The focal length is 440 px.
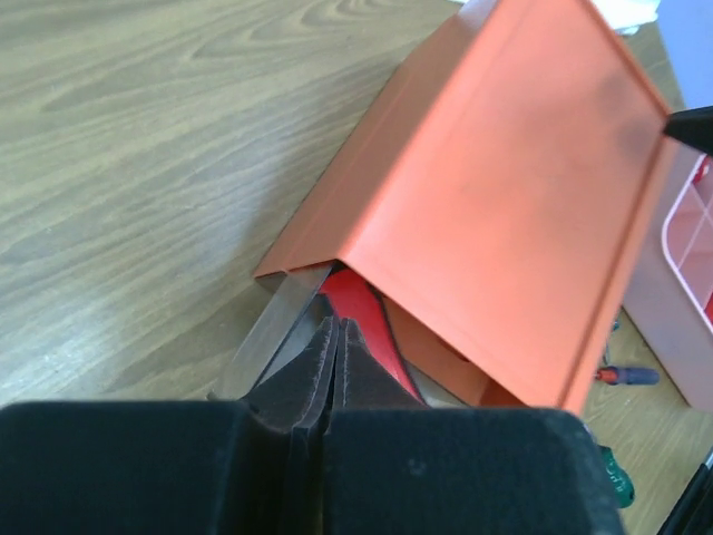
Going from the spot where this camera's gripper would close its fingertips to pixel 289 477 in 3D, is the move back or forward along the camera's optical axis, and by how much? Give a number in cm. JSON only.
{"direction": "back", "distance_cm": 9.6}

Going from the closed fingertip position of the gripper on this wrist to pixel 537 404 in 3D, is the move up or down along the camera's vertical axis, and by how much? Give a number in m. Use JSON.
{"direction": "down", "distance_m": 0.048}

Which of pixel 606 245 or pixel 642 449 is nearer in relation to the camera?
pixel 606 245

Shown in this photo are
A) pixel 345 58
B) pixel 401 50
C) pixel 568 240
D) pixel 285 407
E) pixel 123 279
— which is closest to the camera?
pixel 285 407

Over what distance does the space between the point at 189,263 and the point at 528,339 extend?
211 mm

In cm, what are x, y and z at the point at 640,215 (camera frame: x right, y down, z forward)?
(17.4, -3.5, 26.7)

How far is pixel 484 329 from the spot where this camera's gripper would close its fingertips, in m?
0.09

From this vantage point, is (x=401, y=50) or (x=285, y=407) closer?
(x=285, y=407)

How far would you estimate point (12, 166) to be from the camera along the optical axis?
24.5cm

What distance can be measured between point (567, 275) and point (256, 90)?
243 mm

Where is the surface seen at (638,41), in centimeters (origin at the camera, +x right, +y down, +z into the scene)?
(35.2, -29.1, 54.3)

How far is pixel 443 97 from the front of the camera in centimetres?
20.2

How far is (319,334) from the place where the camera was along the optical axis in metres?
0.12

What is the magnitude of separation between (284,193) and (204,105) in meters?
0.08

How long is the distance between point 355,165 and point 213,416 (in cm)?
23.0

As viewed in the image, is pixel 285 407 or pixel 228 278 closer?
pixel 285 407

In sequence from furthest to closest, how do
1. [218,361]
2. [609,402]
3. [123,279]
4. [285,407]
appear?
[609,402], [218,361], [123,279], [285,407]

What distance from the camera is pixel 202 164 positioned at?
0.961 ft

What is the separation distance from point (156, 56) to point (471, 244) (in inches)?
9.43

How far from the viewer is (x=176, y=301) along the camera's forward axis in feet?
0.92

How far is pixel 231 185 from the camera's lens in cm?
30.1

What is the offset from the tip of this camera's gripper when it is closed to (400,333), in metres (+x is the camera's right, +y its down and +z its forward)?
(0.031, 0.018, 0.112)

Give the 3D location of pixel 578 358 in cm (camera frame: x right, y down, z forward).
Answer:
(11.9, 4.6, 23.6)

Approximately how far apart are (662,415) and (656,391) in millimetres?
30

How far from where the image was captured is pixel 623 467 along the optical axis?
1.562 ft

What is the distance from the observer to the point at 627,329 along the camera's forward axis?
49.4 centimetres

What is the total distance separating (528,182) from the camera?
0.748 ft
